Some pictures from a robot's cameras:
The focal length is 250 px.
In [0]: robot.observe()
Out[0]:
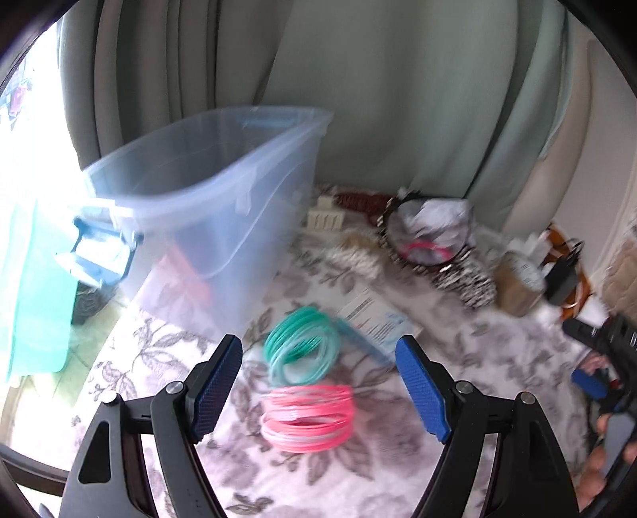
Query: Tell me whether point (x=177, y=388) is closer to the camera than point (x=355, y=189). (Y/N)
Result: Y
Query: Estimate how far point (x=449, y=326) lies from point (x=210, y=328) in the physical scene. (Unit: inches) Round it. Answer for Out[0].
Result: Taking depth into account, point (x=210, y=328) and point (x=449, y=326) are 9 in apart.
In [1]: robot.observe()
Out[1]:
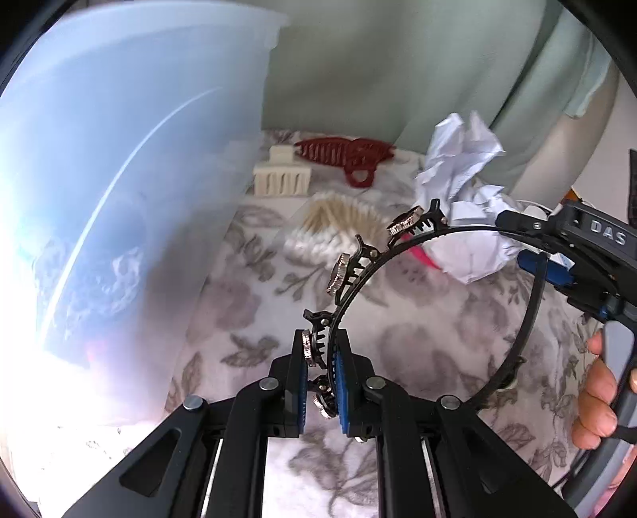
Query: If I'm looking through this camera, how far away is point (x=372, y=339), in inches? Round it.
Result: The image puts point (x=372, y=339) at a depth of 6 in.
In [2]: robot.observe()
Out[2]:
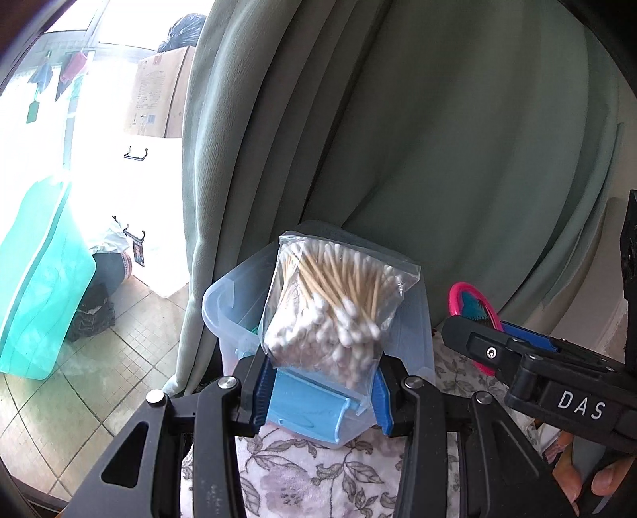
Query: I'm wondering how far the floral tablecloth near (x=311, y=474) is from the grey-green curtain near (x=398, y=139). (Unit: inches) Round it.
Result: Measured in 3D, the distance from the grey-green curtain near (x=398, y=139) to the floral tablecloth near (x=311, y=474) is 21 in.
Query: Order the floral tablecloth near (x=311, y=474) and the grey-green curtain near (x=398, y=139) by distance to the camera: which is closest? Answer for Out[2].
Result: For the floral tablecloth near (x=311, y=474) versus the grey-green curtain near (x=398, y=139), closer to the camera is the floral tablecloth.
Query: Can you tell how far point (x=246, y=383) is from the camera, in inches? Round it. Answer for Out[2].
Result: Point (x=246, y=383) sits 3 in from the camera.
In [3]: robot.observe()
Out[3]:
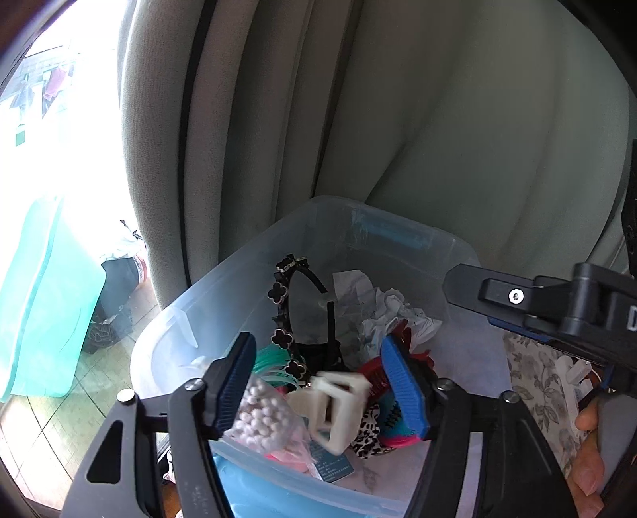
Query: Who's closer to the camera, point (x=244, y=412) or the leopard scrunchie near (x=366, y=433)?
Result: Between the leopard scrunchie near (x=366, y=433) and point (x=244, y=412), the nearer to the camera turns out to be point (x=244, y=412).
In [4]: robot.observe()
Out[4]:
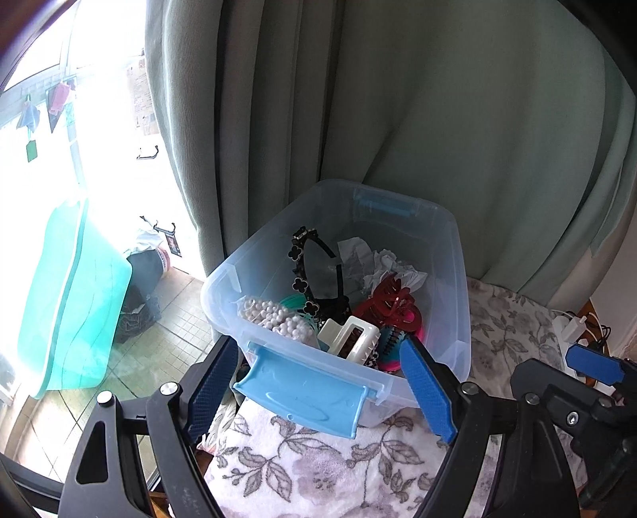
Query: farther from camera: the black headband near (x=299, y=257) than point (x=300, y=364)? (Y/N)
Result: Y
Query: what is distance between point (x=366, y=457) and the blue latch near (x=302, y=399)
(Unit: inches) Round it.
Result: In the real scene, point (x=366, y=457) and the blue latch near (x=302, y=399) are separated by 6 in, point to point.
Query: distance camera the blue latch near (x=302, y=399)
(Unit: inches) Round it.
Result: The distance between the lens and the blue latch near (x=302, y=399) is 6 in.
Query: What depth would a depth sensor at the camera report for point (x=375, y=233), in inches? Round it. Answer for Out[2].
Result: The distance from the camera to point (x=375, y=233) is 17 in.
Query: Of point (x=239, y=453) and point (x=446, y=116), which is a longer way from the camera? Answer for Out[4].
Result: Measured from the camera, the farther of point (x=239, y=453) and point (x=446, y=116) is point (x=446, y=116).
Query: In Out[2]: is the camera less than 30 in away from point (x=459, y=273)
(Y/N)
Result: Y
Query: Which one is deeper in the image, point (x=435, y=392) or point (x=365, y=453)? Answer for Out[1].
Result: Ranking point (x=365, y=453) and point (x=435, y=392) by depth, the farther comes out as point (x=435, y=392).
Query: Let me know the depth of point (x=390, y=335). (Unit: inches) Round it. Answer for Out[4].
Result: Point (x=390, y=335) appears at a camera distance of 9 in.
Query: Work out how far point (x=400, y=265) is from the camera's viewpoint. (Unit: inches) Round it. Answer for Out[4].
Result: The depth of point (x=400, y=265) is 12 in.
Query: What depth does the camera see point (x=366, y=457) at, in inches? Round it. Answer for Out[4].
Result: Point (x=366, y=457) lies at roughly 8 in from the camera.
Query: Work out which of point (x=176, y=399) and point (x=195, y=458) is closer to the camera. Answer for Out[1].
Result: Between point (x=195, y=458) and point (x=176, y=399), the nearer to the camera turns out to be point (x=195, y=458).
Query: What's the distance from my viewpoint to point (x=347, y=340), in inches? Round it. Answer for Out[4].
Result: The camera sees point (x=347, y=340) at a depth of 9 in.
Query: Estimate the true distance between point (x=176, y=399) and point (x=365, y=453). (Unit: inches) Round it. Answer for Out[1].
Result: Point (x=365, y=453) lies at a distance from point (x=176, y=399) of about 5 in.
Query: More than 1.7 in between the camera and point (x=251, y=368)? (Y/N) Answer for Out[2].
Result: Y
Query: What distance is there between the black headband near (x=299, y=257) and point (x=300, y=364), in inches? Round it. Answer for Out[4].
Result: The 3D distance between the black headband near (x=299, y=257) and point (x=300, y=364) comes to 5 in.
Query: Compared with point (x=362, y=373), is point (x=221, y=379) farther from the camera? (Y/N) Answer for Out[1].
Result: Y
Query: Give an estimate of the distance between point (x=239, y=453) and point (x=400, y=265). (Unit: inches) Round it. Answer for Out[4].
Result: The actual distance between point (x=239, y=453) and point (x=400, y=265) is close to 12 in.
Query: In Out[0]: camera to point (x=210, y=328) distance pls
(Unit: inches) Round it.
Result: The distance between the lens and point (x=210, y=328) is 8 in.
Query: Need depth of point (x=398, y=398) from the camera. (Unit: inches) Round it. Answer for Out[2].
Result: The distance between the lens and point (x=398, y=398) is 3 in.
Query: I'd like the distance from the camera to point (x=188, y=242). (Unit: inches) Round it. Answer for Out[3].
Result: Relative to the camera, point (x=188, y=242) sits at a depth of 8 in.
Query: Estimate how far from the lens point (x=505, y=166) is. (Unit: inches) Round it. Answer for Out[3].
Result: The distance between the camera and point (x=505, y=166) comes out to 9 in.
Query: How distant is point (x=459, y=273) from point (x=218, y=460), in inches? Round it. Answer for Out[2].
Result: Measured point to point, point (x=218, y=460) and point (x=459, y=273) are 19 in apart.
